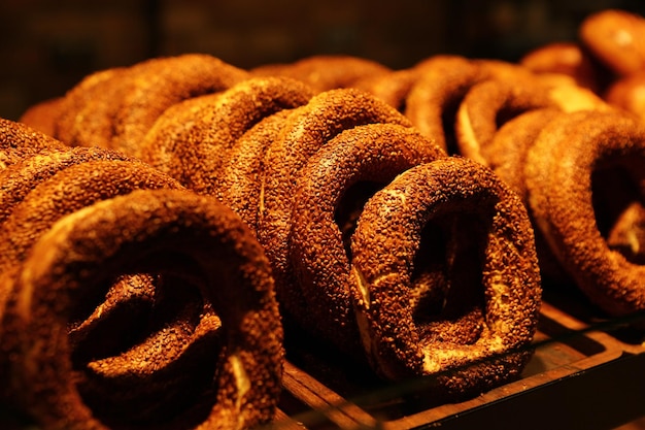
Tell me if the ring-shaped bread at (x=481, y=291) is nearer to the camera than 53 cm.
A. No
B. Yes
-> A.
